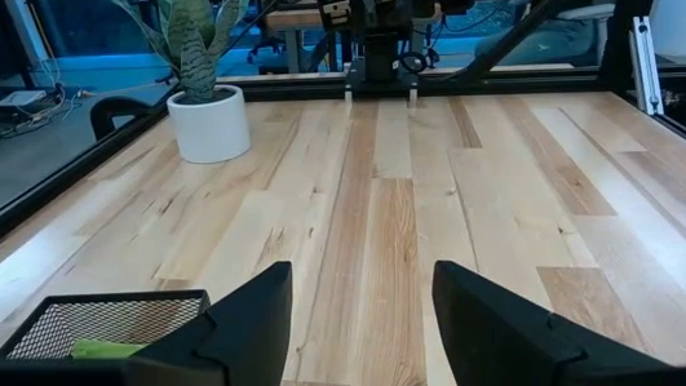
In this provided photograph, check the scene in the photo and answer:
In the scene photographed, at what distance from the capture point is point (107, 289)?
0.324 meters

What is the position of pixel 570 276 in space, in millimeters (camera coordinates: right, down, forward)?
(168, 62, 312)

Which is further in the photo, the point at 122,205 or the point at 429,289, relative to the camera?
the point at 122,205

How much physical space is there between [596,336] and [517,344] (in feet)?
0.040

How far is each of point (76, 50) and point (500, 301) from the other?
5576 mm

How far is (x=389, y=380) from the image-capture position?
9.53 inches

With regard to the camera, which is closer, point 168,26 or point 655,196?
point 655,196

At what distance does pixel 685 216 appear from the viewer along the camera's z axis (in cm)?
37.3

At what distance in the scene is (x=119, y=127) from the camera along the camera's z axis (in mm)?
665

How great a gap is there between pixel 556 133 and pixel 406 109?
0.222m

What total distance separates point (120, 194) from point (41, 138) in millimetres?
3492

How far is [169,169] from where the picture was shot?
20.38 inches

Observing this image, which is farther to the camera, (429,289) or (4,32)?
(4,32)

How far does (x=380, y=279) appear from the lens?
32.1cm

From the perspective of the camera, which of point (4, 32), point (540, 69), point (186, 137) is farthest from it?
point (4, 32)

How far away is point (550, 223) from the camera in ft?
1.226

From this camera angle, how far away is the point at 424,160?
500 mm

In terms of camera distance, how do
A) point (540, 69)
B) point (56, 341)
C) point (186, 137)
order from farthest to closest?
point (540, 69), point (186, 137), point (56, 341)

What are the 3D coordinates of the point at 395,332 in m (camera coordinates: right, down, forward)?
(0.035, 0.092, 0.274)

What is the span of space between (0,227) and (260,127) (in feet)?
1.133

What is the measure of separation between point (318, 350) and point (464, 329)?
19.6 cm

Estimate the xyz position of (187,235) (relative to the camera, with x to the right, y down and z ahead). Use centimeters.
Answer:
(-14.6, 4.0, 38.6)

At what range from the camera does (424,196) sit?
42.7cm
